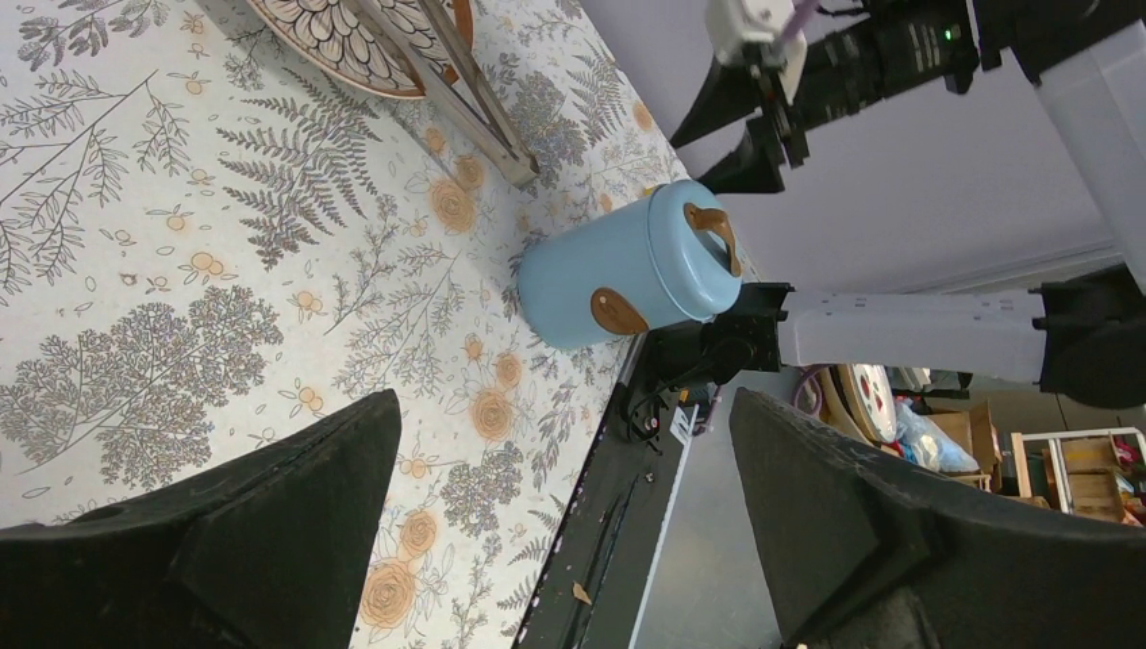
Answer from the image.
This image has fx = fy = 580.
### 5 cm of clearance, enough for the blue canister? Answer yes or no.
No.

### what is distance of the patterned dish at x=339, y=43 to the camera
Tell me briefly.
Approximately 42 cm.

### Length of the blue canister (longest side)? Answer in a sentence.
It's about 18 cm long.

